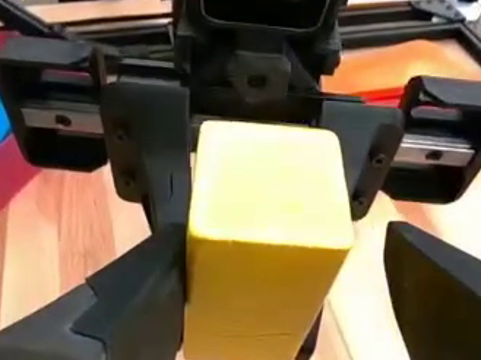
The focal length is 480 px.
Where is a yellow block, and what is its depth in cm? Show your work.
Position in the image: (269, 226)
Edge pixels: (187, 239), (349, 248)
Size in pixels = √((349 - 187)² + (248 - 239)²) = 162 px
Physical size ≈ 3.0 cm
Depth = focal length × physical size / size in pixels = 480 × 3.0 / 162 = 8.9 cm
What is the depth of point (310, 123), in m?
0.179
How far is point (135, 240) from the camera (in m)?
0.414
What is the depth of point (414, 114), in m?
0.174
